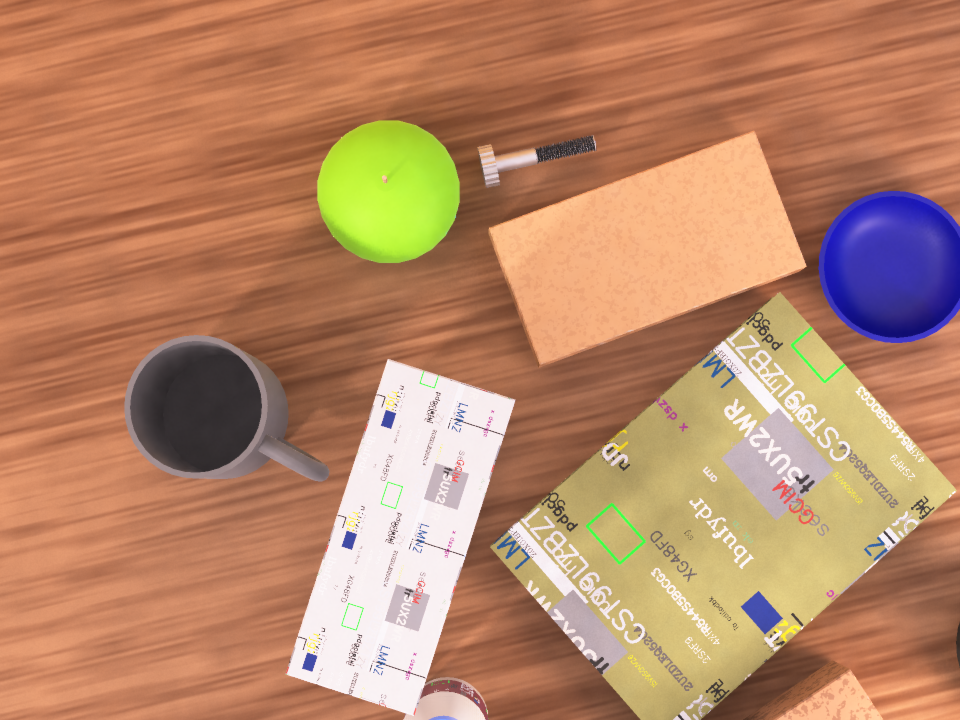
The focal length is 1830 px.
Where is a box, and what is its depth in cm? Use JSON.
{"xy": [400, 537], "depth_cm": 84.0}
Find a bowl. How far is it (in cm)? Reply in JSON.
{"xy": [892, 266], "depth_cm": 104.4}
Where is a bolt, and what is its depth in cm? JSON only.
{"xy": [528, 157], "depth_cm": 103.5}
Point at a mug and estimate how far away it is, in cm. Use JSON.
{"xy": [211, 412], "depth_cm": 103.8}
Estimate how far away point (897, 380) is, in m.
1.04
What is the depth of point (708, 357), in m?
1.02
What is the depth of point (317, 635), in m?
0.84
